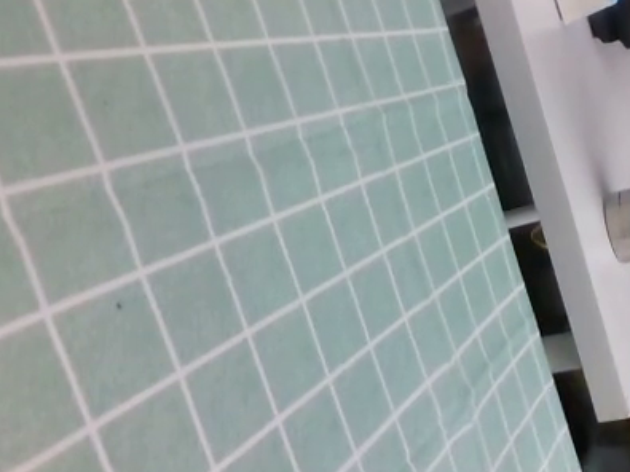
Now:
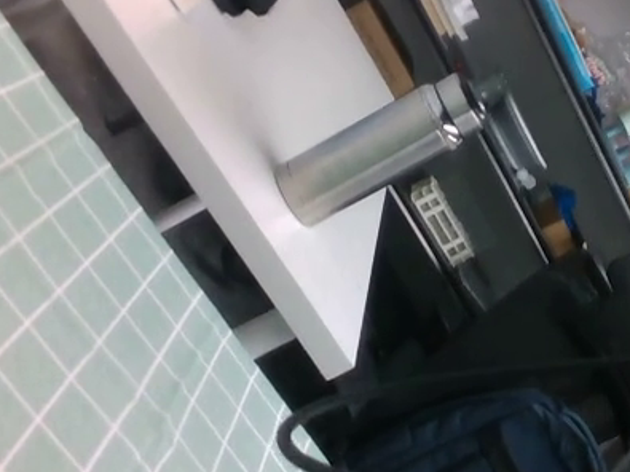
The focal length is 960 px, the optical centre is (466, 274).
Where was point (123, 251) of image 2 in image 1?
[472, 218]
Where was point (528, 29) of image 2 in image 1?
out of view
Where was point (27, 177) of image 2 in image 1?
[415, 119]
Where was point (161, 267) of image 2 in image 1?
[497, 246]
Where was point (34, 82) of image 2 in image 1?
[439, 34]
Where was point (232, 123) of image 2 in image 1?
[580, 139]
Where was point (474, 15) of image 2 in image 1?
out of view
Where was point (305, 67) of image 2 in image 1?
out of view
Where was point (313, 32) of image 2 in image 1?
out of view
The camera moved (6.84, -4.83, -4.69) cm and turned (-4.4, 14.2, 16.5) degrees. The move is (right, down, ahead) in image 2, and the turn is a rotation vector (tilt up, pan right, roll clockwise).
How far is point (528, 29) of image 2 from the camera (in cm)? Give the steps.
Match in image 1: out of view, so can't triangulate
Depth ~ 257.6 cm
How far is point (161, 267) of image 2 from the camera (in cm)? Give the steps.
Match in image 1: (497, 246)
Lens distortion: small
Without the rotation = (497, 246) rotated by (4.4, -14.2, -16.5) degrees = (238, 198)
Disparity in x = 238 - 161 = 77 px
Pixels from centre = 238 - 466 = -228 px
Depth = (focal length * move right - pixels from centre * move ahead) / disparity = (960 * 6.84 - (-228) * (-4.69)) / 77 = (6566.4 - 1069.32) / 77 = 5497.08 / 77 = 71.4 cm
